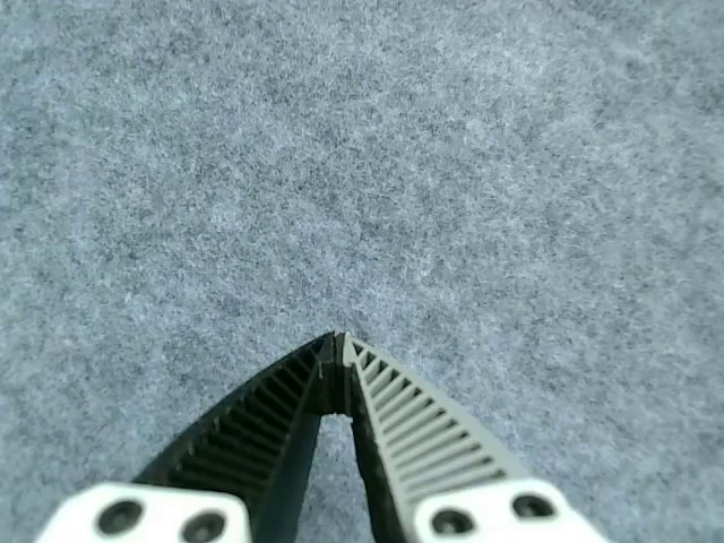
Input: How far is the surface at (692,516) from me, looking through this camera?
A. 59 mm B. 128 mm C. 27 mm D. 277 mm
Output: B. 128 mm
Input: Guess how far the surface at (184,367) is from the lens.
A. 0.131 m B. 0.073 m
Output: A. 0.131 m
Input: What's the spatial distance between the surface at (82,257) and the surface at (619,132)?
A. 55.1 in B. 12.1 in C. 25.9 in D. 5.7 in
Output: D. 5.7 in
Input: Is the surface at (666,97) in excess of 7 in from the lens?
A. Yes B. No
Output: B. No
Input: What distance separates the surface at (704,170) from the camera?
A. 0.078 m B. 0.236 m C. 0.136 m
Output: C. 0.136 m
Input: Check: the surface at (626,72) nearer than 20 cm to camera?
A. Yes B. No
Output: A. Yes
